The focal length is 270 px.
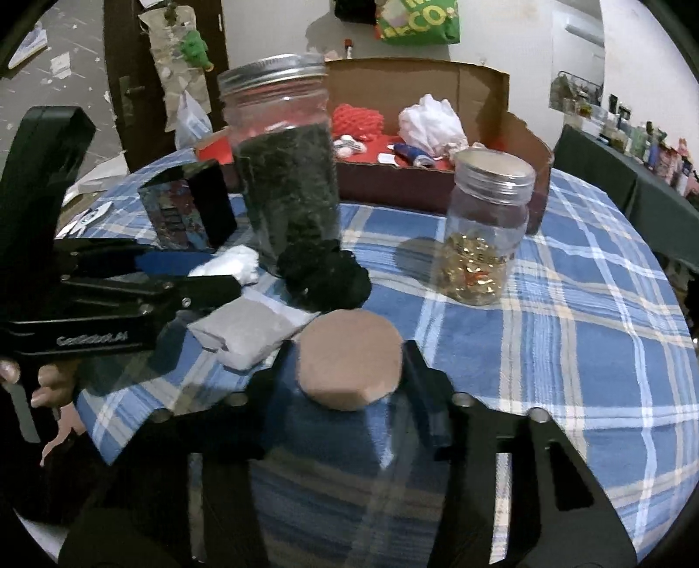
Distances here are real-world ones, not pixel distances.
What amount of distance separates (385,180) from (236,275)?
0.431ft

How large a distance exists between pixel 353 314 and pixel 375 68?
41.3cm

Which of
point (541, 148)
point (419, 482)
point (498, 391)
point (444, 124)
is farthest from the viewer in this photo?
point (444, 124)

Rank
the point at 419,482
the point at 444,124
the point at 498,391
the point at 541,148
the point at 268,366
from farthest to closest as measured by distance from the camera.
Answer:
1. the point at 444,124
2. the point at 541,148
3. the point at 268,366
4. the point at 498,391
5. the point at 419,482

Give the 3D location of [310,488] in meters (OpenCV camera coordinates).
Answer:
(-0.014, 0.080, 0.080)

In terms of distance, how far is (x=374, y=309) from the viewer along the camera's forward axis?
0.477ft

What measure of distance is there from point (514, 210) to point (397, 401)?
0.100 m

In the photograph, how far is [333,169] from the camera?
5.54 inches

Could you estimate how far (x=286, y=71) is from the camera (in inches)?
3.52

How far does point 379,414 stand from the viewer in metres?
0.102

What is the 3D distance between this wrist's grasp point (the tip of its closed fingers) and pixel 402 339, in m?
0.027

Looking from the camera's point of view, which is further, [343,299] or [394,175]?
[394,175]

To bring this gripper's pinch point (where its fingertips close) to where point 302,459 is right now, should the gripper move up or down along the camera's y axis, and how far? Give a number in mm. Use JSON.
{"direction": "down", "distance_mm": 35}

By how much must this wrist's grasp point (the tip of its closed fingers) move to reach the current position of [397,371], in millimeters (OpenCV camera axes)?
(20, 3, -22)

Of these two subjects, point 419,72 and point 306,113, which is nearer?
point 306,113

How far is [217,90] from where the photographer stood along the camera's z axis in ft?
3.831

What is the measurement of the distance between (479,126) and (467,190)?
0.342 metres

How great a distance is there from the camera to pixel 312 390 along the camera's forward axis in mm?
101

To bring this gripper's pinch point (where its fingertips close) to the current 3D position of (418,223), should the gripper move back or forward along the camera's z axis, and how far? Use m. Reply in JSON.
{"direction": "forward", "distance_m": 0.072}

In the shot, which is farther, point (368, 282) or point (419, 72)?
point (419, 72)

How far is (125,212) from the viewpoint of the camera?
0.967ft

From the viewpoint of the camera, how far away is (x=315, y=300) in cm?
13.5

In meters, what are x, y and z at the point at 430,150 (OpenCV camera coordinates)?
(0.109, -0.169, 0.315)

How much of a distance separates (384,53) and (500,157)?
4.191 feet

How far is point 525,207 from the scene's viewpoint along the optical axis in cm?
10.5

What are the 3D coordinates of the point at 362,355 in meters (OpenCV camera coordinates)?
(0.007, 0.033, 0.112)

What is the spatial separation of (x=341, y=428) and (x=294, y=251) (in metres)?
0.090
